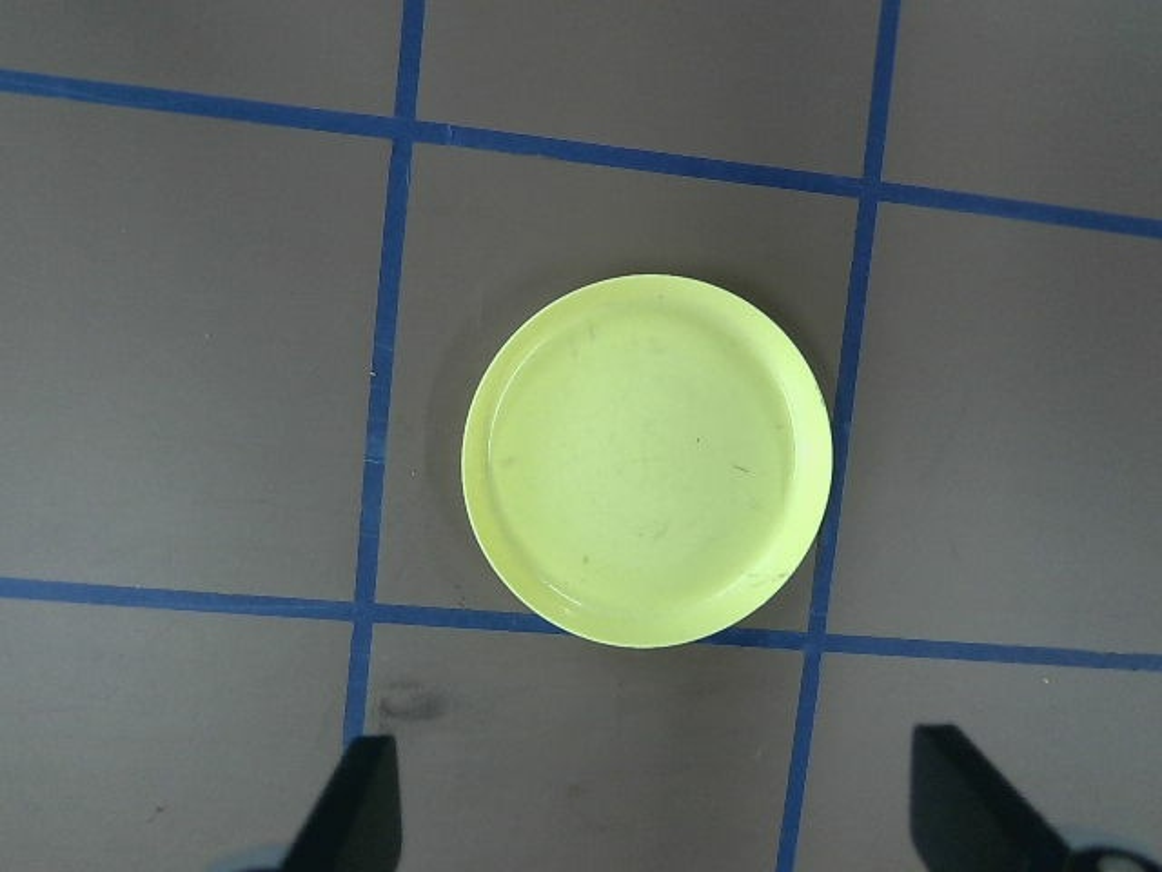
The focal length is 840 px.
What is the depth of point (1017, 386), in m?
0.449
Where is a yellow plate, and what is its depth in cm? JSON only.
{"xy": [647, 467], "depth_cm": 42.9}
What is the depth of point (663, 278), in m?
0.409
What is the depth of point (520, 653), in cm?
43.5
